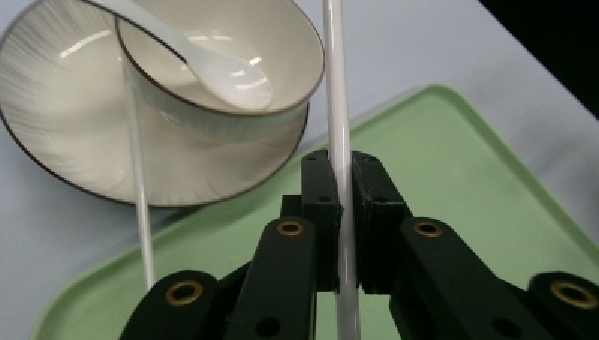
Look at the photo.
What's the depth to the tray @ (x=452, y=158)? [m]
It's 0.300 metres away.
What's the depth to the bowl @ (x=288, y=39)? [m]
It's 0.220 metres away.
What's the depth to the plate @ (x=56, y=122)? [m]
It's 0.194 metres away.
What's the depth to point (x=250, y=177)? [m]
It's 0.201 metres away.
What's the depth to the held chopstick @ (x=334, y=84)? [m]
It's 0.114 metres away.
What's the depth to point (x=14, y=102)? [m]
It's 0.178 metres away.
